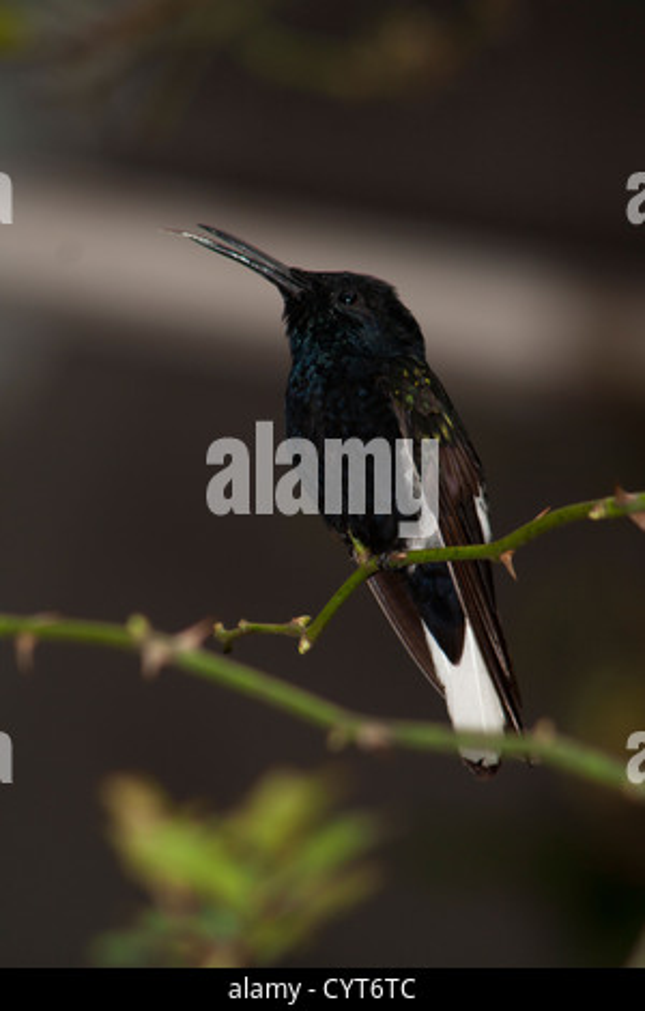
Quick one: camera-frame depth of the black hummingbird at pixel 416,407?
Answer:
34.2 cm
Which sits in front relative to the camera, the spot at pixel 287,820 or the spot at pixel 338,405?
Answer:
the spot at pixel 338,405
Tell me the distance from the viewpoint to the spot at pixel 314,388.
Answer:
36.4 cm
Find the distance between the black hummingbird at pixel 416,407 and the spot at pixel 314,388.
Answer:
3.0 cm
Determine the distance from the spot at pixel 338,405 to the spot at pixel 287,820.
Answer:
11.6 cm
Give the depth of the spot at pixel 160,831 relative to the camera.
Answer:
41.5 cm
